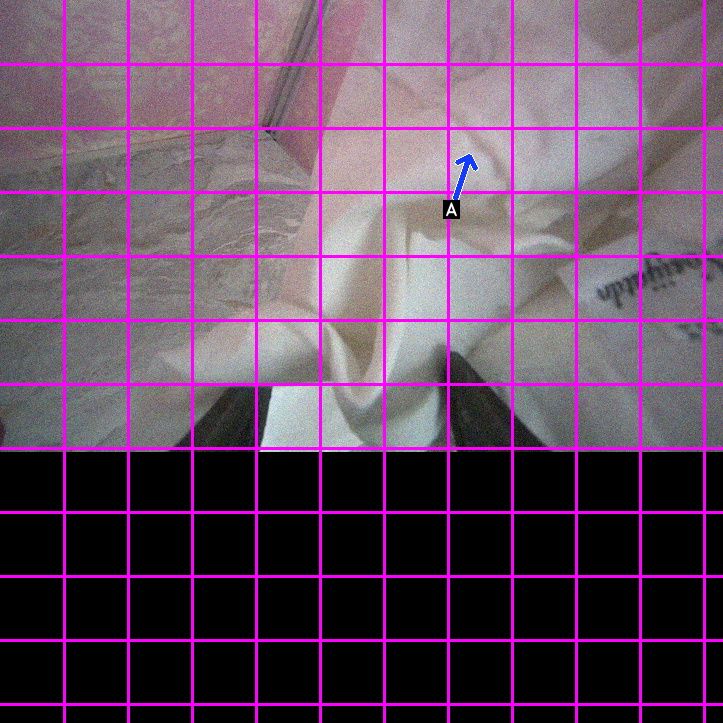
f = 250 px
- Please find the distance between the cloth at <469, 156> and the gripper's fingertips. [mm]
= 78
